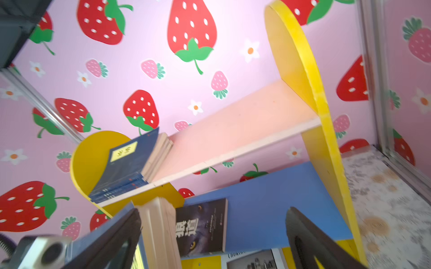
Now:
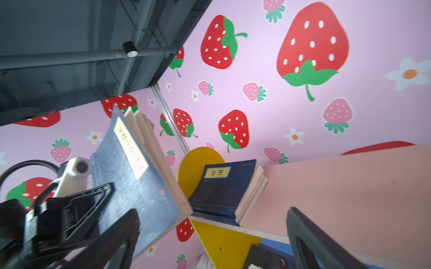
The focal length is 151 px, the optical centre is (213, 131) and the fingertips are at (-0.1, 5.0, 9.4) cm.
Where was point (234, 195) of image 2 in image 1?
[141, 161]
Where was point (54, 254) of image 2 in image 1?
out of view
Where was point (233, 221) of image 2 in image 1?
[141, 181]
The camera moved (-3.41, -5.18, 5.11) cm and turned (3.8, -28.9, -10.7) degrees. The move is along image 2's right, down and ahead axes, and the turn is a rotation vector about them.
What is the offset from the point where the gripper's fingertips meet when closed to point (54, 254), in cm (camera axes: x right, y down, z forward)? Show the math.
Same point in image 1: out of view, so can't triangulate
Depth by eye ~ 20.4 cm
Right of the camera ~ -21.6 cm
Down from the camera ~ 15.7 cm
From the fingertips = (right, down, depth) - fingertips = (-21.6, 15.7, 20.4) - (-0.1, 5.0, 9.4) = (-21.5, 10.7, 11.0) cm
Between the fingers? no
